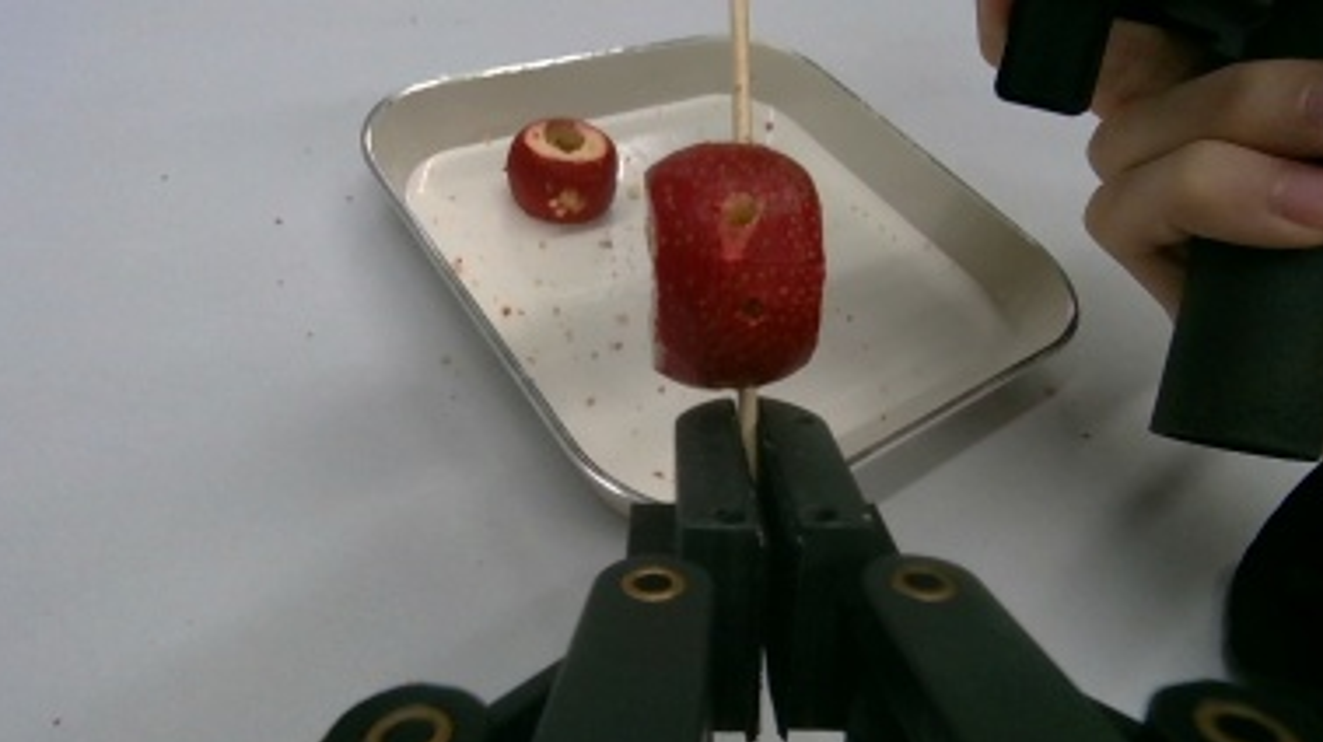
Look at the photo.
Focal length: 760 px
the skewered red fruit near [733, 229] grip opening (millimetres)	19
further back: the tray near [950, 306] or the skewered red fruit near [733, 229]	tray
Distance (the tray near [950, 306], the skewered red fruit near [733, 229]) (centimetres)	15
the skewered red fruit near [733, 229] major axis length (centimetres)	3
